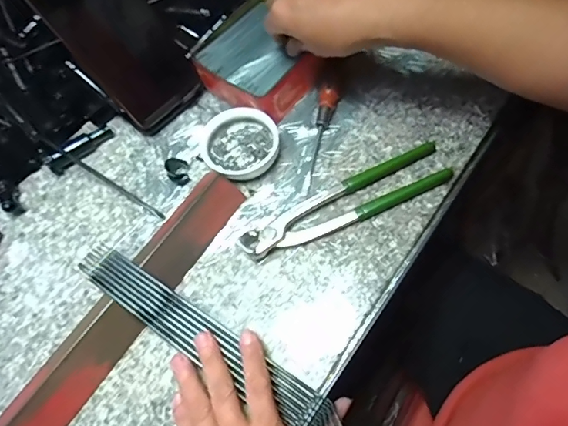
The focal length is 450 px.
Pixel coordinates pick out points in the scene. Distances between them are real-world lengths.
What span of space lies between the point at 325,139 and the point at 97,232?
0.762 feet

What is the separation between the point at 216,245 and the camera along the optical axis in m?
0.424

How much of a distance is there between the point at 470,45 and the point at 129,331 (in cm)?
35.9

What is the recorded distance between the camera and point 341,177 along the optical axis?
431 mm

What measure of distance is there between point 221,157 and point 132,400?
222 millimetres

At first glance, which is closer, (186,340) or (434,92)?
(186,340)

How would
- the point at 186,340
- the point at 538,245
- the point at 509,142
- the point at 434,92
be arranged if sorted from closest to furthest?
1. the point at 186,340
2. the point at 434,92
3. the point at 509,142
4. the point at 538,245

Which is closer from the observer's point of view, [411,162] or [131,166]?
[411,162]

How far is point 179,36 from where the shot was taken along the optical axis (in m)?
0.516

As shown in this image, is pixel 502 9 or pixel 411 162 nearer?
pixel 502 9

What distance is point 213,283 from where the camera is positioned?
407 millimetres

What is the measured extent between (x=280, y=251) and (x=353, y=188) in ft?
0.290

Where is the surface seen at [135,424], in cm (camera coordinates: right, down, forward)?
(-11.2, 16.3, 37.1)

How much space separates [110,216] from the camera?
45.5cm

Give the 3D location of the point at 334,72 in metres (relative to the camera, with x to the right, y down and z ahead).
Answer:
(0.054, -0.149, 0.467)

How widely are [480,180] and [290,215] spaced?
0.661 meters

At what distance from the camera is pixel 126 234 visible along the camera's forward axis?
444mm

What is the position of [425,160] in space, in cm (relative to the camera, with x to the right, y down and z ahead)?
(13.8, -5.1, 42.1)

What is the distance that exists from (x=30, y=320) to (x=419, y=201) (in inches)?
14.05

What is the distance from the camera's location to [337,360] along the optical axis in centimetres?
36.3

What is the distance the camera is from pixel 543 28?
11.71 inches

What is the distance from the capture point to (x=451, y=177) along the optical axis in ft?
1.337

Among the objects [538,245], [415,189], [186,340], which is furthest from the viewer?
[538,245]
